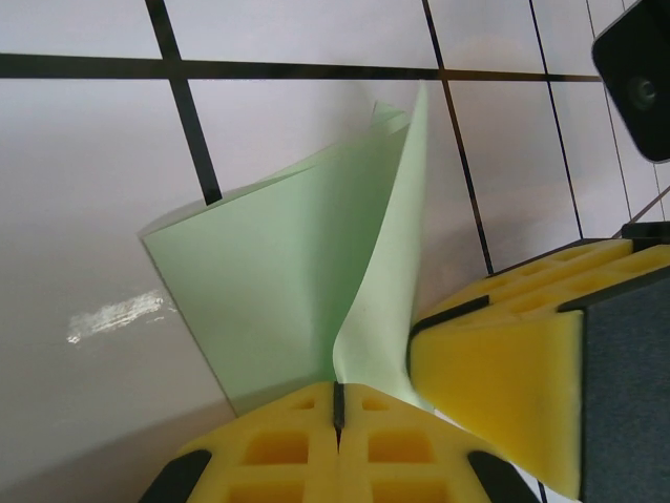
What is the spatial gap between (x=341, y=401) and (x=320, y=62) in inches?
3.33

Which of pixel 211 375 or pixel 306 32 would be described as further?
pixel 306 32

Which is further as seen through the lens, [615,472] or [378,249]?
[378,249]

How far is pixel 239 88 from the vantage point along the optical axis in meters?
0.09

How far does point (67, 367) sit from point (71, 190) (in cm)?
2.9

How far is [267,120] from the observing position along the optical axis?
0.317 feet

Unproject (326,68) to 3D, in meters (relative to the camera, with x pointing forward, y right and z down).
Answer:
(0.111, -0.002, -0.049)

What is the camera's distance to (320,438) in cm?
6.7

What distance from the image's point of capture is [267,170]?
9.5 centimetres

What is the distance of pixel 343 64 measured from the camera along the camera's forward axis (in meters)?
0.12

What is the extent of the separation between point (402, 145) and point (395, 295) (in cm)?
4.8

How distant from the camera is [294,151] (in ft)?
0.33

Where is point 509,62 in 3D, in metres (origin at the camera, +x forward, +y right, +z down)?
(0.186, 0.079, -0.085)

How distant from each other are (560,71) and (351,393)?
0.23 meters

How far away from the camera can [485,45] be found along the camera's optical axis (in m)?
0.17

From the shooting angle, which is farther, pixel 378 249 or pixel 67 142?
pixel 378 249

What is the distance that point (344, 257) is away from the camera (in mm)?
105

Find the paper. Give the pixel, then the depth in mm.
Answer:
(284, 272), 95 mm
